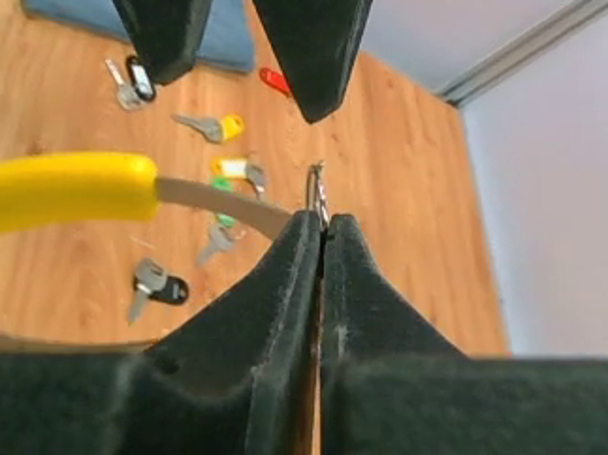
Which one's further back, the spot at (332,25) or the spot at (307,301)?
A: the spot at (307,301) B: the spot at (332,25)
B
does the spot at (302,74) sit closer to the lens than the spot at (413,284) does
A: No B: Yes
B
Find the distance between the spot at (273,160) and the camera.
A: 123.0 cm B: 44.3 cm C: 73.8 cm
C
